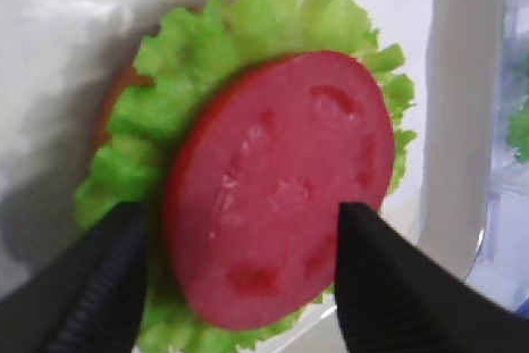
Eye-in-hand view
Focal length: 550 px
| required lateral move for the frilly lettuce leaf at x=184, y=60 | left |
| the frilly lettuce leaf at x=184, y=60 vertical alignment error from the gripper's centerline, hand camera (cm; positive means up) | 3 |
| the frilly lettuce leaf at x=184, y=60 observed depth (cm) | 13 |
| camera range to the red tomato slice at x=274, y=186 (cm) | 15 |
